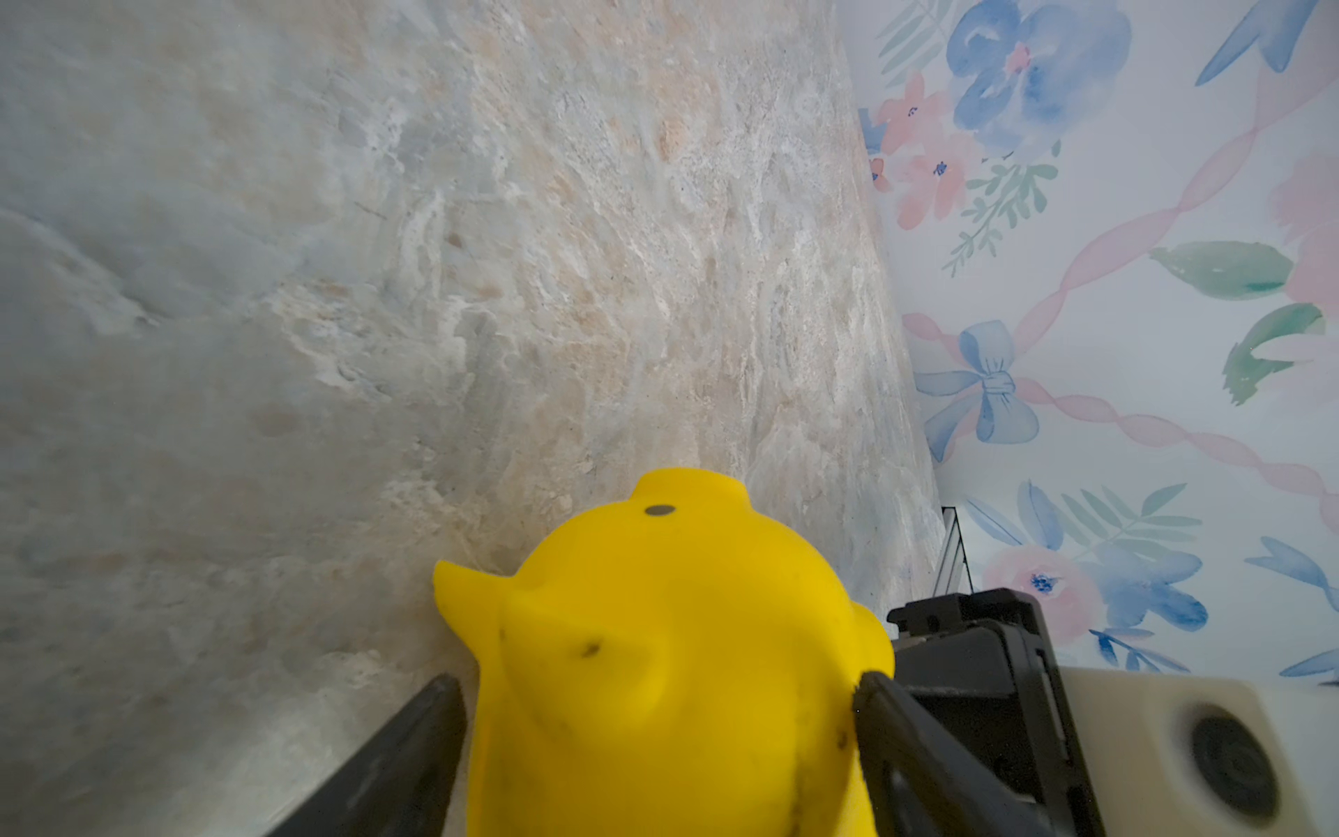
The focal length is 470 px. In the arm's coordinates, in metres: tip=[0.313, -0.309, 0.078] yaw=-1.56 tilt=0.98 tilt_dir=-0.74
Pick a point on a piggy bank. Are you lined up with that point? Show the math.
Piggy bank: pixel (676, 643)
Going straight down, the gripper lands at: (660, 691)
Offset right in the image ≈ -0.004 m
Offset up in the image ≈ 0.011 m
Image right, in the arm's axes = (cos(yaw), sin(yaw)) = (cos(-1.56), sin(-1.56)) = (0.011, -1.000)
Image up, in the arm's axes = (-sin(yaw), cos(yaw)) = (1.000, 0.011)
Move = offset right * image right + offset up * image up = -0.004 * (0.011, -1.000) + 0.011 * (1.000, 0.011) = (0.011, 0.004) m
New position = tip + move = (0.313, -0.309) + (0.011, 0.004) = (0.324, -0.305) m
Length of the move = sqrt(0.011^2 + 0.004^2) = 0.012 m
Lined up (within 0.02 m)? 0.012 < 0.02, so yes
